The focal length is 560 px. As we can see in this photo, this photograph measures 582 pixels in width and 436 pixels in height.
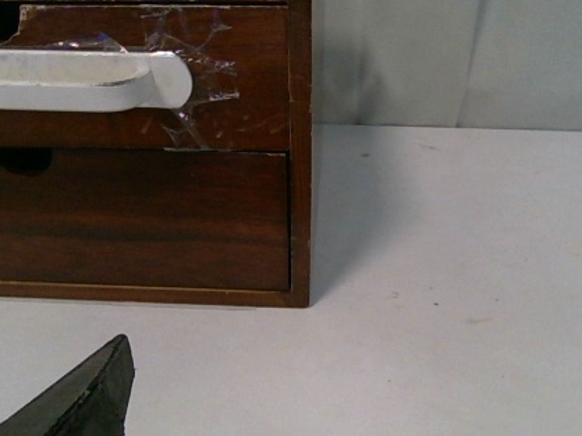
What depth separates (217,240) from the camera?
35.7 cm

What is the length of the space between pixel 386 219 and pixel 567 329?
177 millimetres

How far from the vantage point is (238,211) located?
0.344 metres

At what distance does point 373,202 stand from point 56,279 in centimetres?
27.9

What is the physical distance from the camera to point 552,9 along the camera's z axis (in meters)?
0.567

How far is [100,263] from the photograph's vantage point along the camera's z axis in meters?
0.375

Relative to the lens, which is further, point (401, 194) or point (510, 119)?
point (510, 119)

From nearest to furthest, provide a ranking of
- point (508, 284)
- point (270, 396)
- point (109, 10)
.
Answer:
1. point (109, 10)
2. point (270, 396)
3. point (508, 284)

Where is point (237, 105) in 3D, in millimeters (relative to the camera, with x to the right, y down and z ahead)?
(-30, -62, 308)

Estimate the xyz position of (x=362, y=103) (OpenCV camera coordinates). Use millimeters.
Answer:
(85, -135, 657)

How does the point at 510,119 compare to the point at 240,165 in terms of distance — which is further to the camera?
the point at 510,119

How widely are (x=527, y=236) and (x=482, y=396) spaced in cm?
19.6

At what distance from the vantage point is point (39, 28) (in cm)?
29.6

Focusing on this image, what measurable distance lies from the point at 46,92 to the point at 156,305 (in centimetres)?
16.8

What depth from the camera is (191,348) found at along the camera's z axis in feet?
1.147

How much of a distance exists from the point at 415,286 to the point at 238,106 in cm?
19.2

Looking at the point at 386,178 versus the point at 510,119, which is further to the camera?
the point at 510,119

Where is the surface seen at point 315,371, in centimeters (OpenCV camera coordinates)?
(1.5, 9.3, 33.4)

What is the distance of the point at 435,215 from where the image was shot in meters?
0.496

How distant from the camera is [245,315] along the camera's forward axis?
14.82 inches

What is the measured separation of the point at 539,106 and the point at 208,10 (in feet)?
1.580

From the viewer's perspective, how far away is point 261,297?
37.8 cm

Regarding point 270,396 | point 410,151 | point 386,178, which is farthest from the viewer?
point 410,151
